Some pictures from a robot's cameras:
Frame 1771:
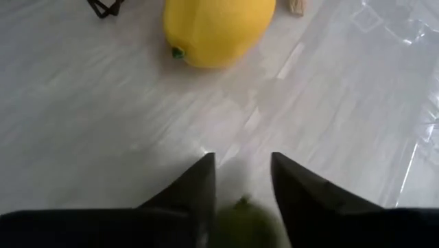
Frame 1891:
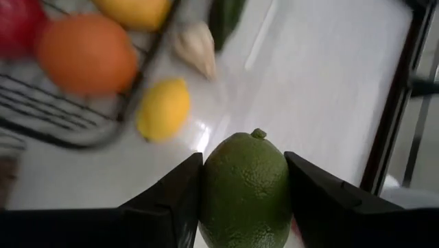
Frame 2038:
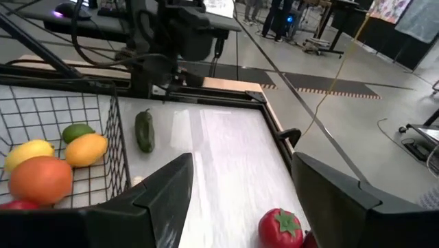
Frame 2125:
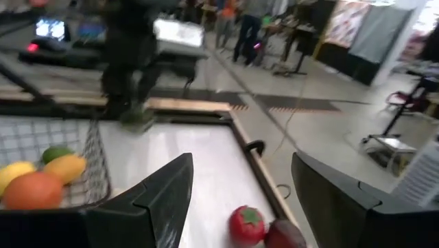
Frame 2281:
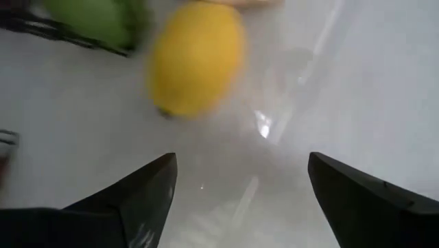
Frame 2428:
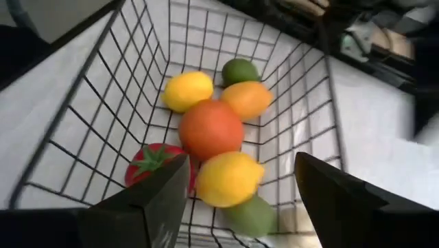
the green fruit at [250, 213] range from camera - 22 centimetres
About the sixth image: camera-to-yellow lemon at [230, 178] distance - 19 centimetres
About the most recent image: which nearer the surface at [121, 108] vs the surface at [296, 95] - The surface at [121, 108]
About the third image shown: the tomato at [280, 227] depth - 34 centimetres
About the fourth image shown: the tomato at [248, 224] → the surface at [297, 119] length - 278 centimetres
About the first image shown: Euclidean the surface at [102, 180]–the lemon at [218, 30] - 9 centimetres
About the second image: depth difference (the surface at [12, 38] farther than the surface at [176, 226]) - 12 centimetres
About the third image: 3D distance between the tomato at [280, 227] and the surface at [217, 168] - 19 centimetres
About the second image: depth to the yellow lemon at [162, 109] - 21 centimetres
